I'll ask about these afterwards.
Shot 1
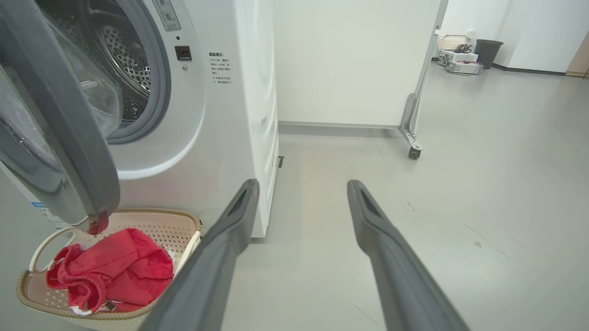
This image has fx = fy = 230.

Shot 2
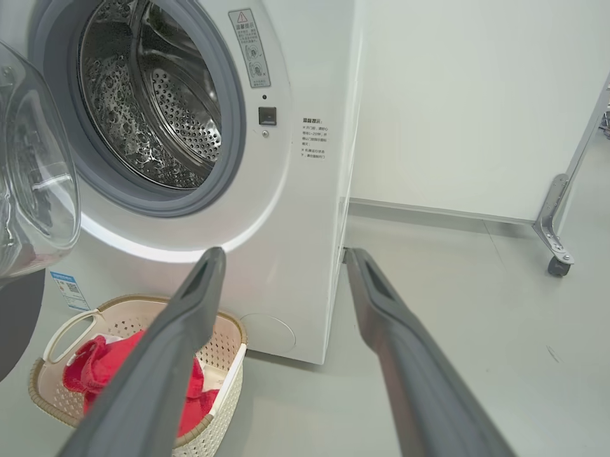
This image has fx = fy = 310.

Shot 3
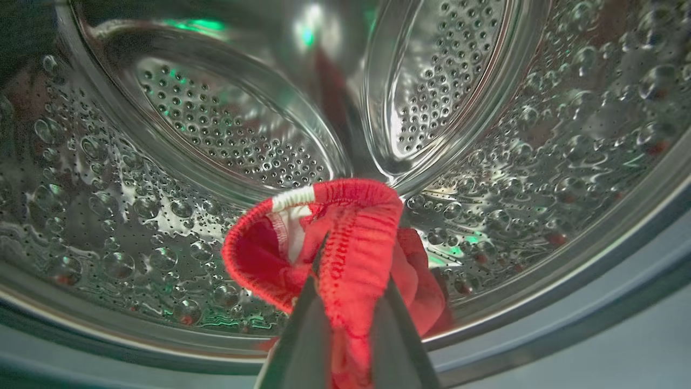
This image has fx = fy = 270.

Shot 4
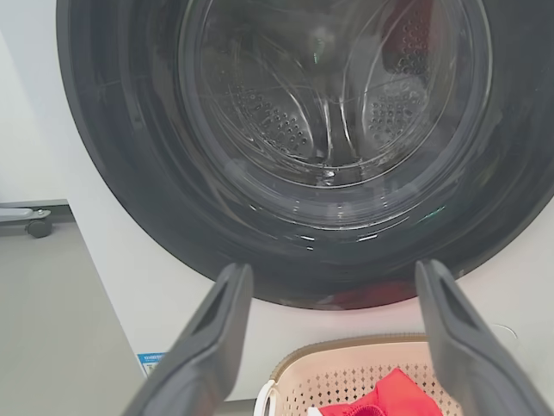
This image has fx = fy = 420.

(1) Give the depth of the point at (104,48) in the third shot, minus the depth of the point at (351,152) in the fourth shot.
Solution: -22.2cm
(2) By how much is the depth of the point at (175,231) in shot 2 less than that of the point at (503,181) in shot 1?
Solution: 30.6cm
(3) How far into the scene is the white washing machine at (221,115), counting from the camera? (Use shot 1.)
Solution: 35.5cm
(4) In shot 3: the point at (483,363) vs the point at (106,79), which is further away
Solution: The point at (106,79)
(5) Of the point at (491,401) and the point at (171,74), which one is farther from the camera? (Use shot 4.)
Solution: The point at (171,74)
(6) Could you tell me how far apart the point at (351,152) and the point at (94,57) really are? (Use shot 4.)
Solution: 25.1cm
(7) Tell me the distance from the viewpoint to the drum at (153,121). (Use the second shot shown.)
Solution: 68.9cm
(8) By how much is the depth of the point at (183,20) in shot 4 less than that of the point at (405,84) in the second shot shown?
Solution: 42.9cm
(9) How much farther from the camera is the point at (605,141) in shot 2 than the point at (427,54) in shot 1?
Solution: 112.8cm
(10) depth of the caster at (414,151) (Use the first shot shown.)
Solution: 86.8cm
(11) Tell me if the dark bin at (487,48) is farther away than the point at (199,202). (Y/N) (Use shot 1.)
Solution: Y
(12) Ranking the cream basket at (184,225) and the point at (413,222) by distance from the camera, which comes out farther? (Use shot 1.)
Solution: The point at (413,222)
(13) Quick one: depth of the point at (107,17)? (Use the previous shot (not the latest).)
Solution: 21.1cm
